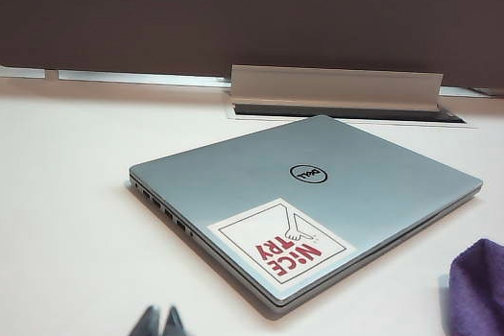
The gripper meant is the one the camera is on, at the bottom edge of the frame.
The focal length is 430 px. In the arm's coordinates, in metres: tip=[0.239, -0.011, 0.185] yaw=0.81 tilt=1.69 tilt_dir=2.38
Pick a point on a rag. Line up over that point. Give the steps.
Rag: at (477, 301)
Where the gripper would land: below the image
Gap right in the image ≈ 0.213 m
Gap up in the image ≈ 0.184 m
Image right, in the arm's axes = (cos(yaw), sin(yaw)) = (cos(0.81), sin(0.81)) = (0.689, 0.724)
Image up, in the arm's axes = (-sin(yaw), cos(yaw)) = (-0.724, 0.689)
Move = gap right * image right + gap up * image up = 0.213 * (0.689, 0.724) + 0.184 * (-0.724, 0.689) = (0.014, 0.281) m
Target = tip + move = (0.239, -0.011) + (0.014, 0.281) = (0.253, 0.270) m
Distance to move = sqrt(0.014^2 + 0.281^2) = 0.281 m
Lined up before moving (within 0.02 m)? 0.281 >= 0.02, so no
